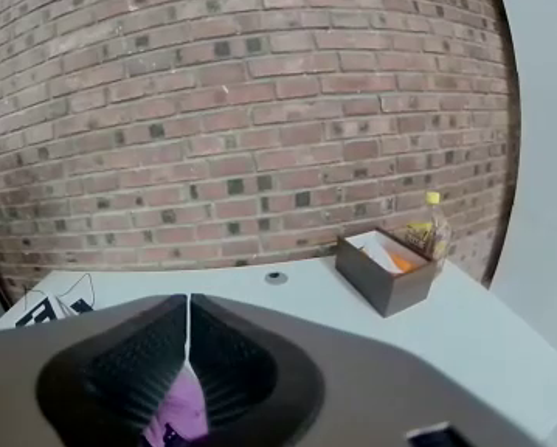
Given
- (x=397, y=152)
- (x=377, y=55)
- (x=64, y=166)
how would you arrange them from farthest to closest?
(x=397, y=152) → (x=377, y=55) → (x=64, y=166)

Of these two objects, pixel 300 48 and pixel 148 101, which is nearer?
pixel 148 101

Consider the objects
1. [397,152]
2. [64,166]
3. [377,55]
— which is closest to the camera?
[64,166]

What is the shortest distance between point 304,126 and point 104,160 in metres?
0.537

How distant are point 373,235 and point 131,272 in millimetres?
685

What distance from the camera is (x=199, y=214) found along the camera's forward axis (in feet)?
1.976

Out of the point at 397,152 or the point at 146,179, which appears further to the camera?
the point at 397,152

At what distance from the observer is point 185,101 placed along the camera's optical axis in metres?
0.480

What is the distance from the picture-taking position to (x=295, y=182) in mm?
634

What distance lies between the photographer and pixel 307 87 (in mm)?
547

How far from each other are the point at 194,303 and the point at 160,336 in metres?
0.021

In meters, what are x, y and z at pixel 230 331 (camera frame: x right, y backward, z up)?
(-0.016, -0.085, -0.041)

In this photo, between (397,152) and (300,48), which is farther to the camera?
(397,152)

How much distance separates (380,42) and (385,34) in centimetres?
3.2

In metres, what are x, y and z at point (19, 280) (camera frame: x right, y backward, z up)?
(-0.918, -0.528, -0.275)

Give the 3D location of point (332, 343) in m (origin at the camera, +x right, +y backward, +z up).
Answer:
(0.020, -0.081, -0.040)

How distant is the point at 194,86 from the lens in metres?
0.472

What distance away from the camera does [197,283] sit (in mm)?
593

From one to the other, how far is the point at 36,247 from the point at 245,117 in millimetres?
795

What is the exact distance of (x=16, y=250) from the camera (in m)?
0.486

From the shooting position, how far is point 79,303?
0.421 m

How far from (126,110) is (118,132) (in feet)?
0.201

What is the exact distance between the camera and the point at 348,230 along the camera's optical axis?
28.94 inches
